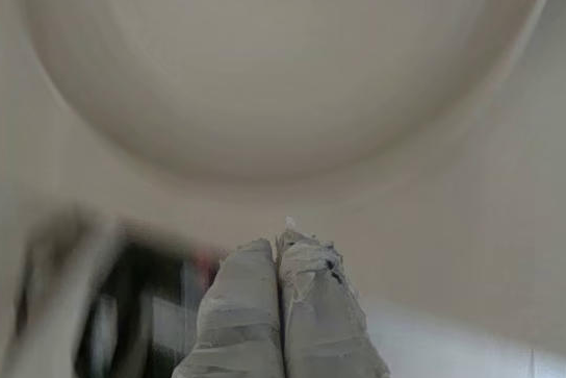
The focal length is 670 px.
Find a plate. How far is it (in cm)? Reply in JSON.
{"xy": [272, 41], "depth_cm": 25.3}
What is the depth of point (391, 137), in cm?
25.1
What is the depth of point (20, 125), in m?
0.292
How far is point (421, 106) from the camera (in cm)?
24.5
